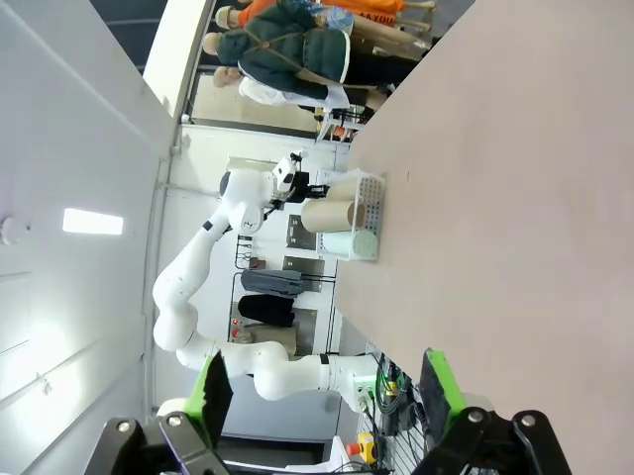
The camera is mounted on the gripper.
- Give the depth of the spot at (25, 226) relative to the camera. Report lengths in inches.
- 60.9 inches
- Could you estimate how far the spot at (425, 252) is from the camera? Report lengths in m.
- 0.576 meters
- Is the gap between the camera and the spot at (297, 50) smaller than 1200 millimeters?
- no
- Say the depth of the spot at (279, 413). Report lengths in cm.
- 405.4 centimeters
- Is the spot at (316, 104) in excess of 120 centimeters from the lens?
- yes
